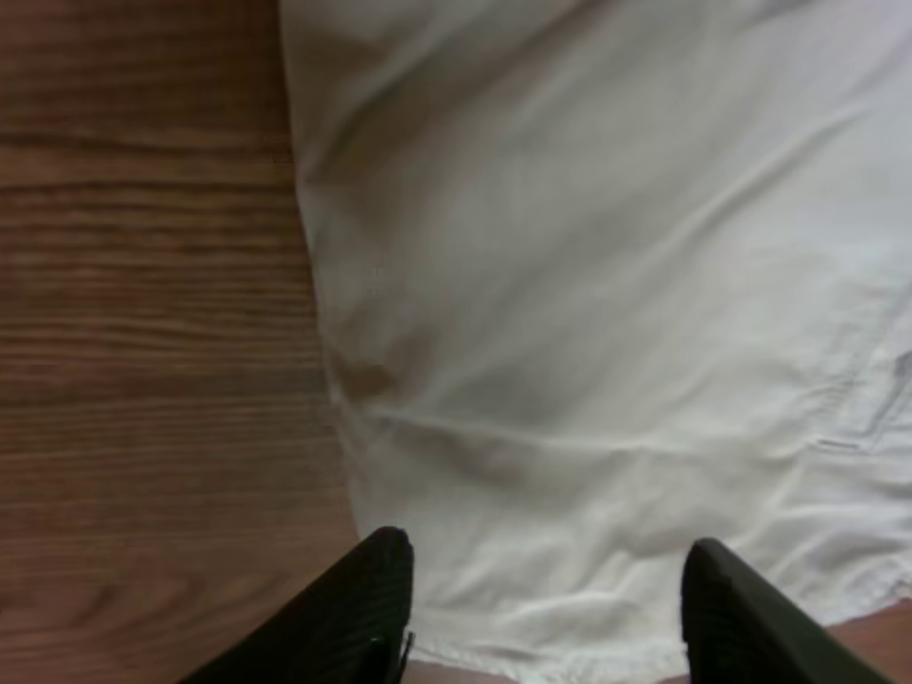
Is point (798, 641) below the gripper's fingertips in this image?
Yes.
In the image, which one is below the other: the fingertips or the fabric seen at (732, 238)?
The fingertips.
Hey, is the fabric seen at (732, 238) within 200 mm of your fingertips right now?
Yes.
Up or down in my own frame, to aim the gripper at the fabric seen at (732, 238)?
Up.
